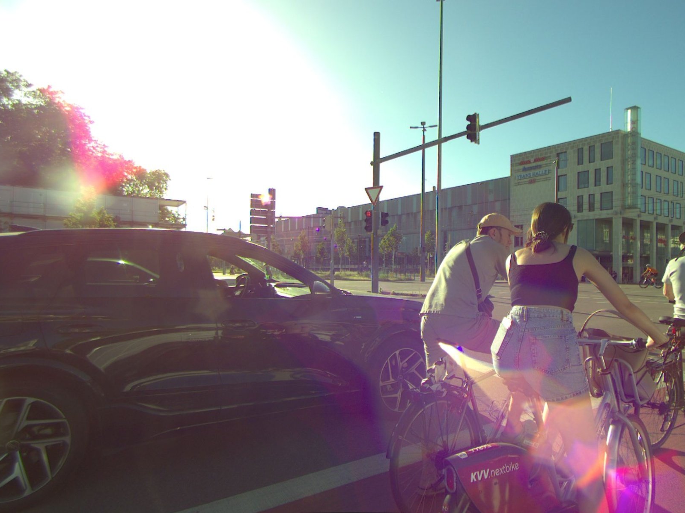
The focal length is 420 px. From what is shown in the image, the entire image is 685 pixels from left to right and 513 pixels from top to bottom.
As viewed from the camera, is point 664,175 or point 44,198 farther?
point 664,175

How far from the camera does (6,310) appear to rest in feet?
8.78

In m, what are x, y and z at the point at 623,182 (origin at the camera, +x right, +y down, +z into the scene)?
(40.05, -10.10, 58.97)

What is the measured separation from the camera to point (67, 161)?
166ft

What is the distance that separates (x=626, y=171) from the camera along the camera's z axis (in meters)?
58.5

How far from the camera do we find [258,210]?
33.0m

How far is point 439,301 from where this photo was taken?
249cm

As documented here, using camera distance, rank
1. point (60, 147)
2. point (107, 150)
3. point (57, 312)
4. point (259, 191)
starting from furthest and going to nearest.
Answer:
point (107, 150) > point (60, 147) > point (259, 191) > point (57, 312)

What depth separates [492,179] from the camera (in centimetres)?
7653

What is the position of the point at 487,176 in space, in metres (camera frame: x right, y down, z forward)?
(26.79, -14.13, 77.21)

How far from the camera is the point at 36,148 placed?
152 ft

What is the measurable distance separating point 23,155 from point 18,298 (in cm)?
6380

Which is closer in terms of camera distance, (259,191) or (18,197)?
(259,191)

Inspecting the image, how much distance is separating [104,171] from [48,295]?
194ft

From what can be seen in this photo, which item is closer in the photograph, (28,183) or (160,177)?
(28,183)

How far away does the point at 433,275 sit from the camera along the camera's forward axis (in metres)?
2.56

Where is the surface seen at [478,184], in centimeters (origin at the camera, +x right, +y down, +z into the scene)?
(2577, -1314, 7889)

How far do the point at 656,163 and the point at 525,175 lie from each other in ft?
64.5

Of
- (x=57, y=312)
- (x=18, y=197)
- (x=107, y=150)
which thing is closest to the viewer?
(x=57, y=312)

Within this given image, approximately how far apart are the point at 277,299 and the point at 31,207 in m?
47.5

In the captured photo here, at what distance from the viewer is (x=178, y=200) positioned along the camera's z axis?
5048cm

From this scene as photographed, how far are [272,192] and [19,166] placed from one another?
32273 mm

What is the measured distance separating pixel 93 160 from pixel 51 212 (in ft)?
45.4
